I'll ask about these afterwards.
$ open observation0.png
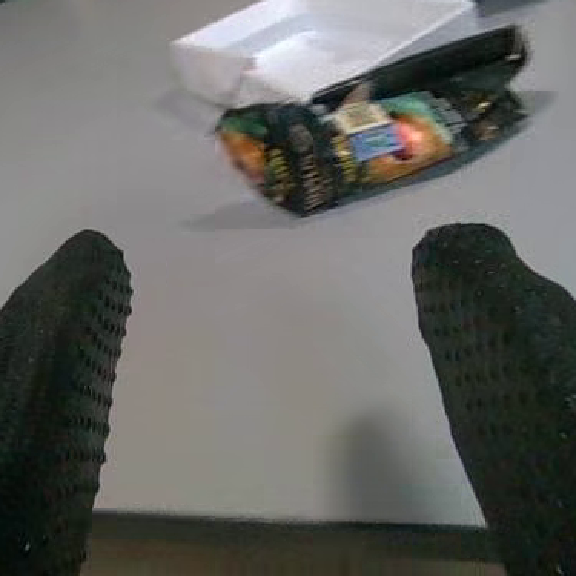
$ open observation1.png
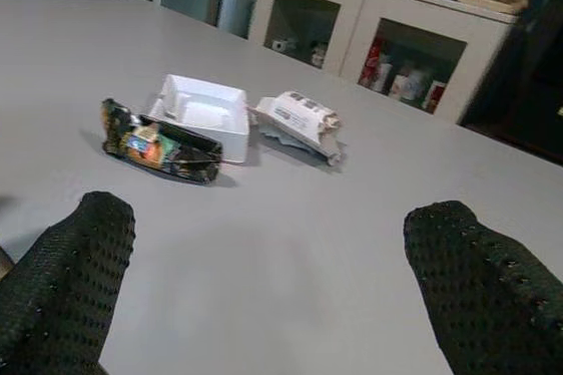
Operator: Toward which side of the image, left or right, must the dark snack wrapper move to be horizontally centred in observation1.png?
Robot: Right
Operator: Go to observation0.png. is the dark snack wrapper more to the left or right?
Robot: Right
